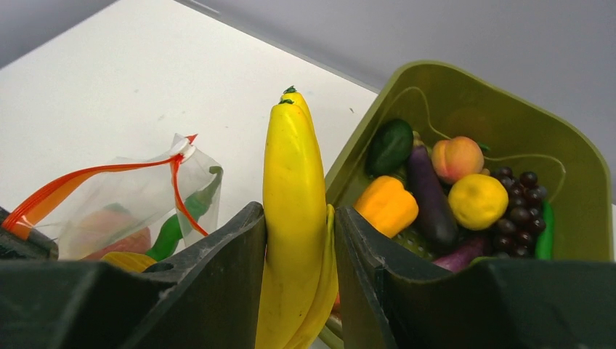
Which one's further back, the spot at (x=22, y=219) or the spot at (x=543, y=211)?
the spot at (x=543, y=211)
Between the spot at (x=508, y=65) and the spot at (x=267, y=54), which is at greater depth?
the spot at (x=267, y=54)
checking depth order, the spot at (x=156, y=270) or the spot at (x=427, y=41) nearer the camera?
the spot at (x=156, y=270)
